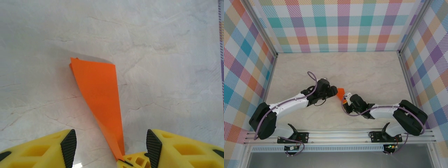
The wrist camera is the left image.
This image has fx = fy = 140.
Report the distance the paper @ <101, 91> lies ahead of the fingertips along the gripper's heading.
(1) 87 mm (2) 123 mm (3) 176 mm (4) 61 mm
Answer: 2
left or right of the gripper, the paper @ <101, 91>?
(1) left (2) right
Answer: 1
